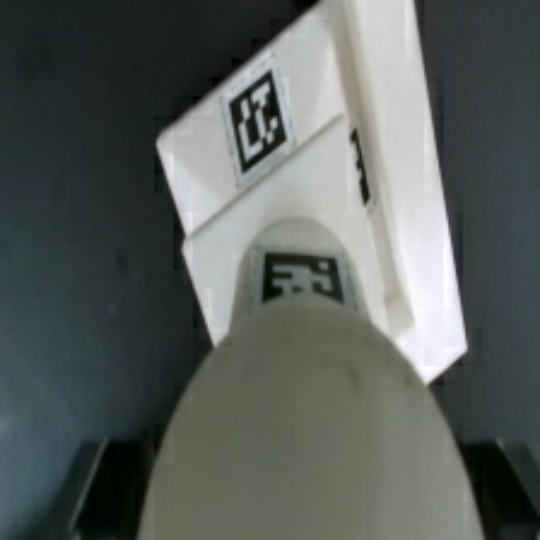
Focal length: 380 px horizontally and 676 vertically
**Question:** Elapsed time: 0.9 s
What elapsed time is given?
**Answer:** The elapsed time given is 0.9 s.

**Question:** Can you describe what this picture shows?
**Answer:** A large pale object with a rounded end fills the foreground, with a white angular object carrying black-and-white square markers beyond it on a dark surface.

**Question:** Depth of the spot located at (302, 411) from the viewer, in inches?
**Answer:** ~2.4 in.

**Question:** What's the depth of pixel (524, 150) in this frame, in inches?
**Answer:** ~7.4 in.

**Question:** As seen in the photo, which lies farther from the camera: pixel (333, 30) or pixel (476, 362)?
**Answer:** Pixel (476, 362).

**Question:** Checking: how far is pixel (408, 341) from pixel (343, 39), in inches?
**Answer:** ~3.2 in.

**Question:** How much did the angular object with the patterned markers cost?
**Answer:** I can't tell its cost from the photo.

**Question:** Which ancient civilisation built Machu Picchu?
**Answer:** The Inca

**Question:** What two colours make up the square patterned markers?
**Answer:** Black and white

